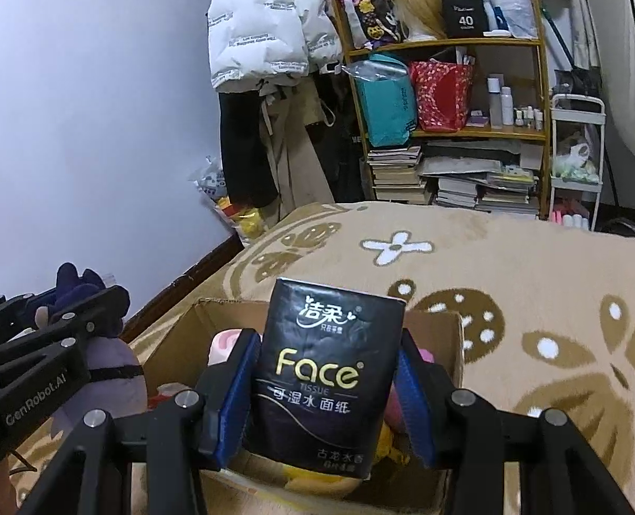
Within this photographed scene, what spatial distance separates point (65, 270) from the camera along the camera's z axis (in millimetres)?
149

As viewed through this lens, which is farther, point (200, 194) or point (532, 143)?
point (200, 194)

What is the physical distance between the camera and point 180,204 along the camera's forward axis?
4.054ft

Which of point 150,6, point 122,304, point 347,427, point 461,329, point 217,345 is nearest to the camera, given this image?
point 347,427

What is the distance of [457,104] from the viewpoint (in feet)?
3.052

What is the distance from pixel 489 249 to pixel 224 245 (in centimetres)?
123.2

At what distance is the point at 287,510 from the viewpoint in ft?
0.701

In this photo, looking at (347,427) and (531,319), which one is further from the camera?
(531,319)

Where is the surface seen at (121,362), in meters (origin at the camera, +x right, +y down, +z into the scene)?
(-0.108, 0.058, 0.148)

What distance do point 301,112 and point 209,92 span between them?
456 millimetres

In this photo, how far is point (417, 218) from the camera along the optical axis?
21.99 inches

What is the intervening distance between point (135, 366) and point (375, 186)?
1167mm

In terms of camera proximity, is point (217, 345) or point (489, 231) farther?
point (489, 231)

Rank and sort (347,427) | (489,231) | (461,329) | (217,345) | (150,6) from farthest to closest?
1. (150,6)
2. (489,231)
3. (217,345)
4. (461,329)
5. (347,427)

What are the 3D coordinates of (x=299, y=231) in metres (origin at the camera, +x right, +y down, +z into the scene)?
(-0.036, -0.051, 0.636)

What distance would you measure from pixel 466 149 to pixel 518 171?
0.696ft

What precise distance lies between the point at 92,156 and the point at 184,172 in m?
0.402

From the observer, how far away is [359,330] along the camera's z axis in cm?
10.3

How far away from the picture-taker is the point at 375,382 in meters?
0.098

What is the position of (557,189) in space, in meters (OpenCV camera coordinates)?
(0.817, -0.230, 0.868)

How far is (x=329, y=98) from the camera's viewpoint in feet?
3.934

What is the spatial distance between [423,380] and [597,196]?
1.147 meters

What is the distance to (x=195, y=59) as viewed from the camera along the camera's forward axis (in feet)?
3.697
